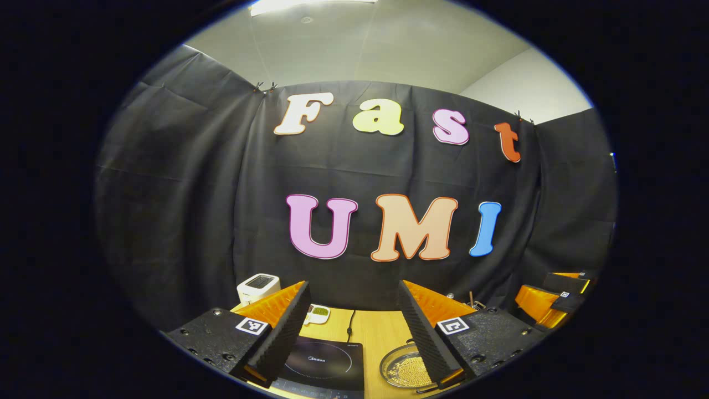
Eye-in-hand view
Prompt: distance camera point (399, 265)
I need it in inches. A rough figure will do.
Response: 26 in

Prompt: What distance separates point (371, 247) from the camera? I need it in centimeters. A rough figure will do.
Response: 67 cm

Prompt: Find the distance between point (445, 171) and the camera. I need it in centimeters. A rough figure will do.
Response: 67 cm

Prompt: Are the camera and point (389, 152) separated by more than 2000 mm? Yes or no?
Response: no

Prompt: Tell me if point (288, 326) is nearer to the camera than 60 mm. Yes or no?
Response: no

